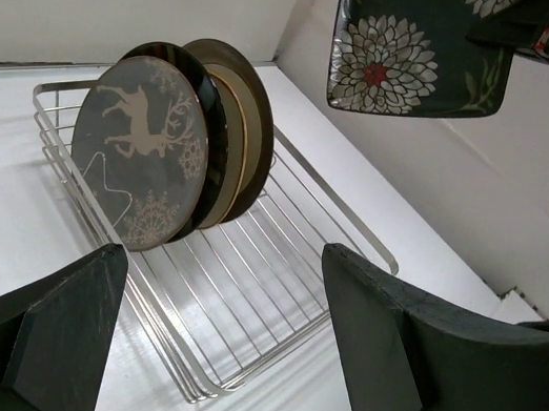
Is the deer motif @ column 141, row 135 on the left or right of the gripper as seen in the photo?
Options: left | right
left
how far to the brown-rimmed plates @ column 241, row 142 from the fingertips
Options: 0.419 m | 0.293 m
0.293 m
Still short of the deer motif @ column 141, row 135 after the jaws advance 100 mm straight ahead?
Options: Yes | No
Yes
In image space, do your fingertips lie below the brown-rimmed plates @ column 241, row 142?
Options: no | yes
yes
